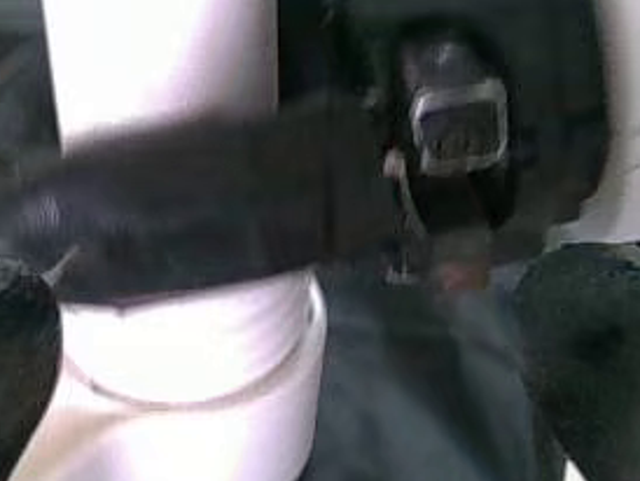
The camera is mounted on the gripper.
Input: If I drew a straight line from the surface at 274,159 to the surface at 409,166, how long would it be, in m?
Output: 0.020 m
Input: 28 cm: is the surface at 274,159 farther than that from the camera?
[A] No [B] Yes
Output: A
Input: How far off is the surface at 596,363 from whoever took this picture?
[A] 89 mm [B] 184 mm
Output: A
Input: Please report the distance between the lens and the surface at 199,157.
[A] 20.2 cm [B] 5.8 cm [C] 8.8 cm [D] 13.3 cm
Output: D
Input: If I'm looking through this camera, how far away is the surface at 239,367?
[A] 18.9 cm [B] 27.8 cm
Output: A
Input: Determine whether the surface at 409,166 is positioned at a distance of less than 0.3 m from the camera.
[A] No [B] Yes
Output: B
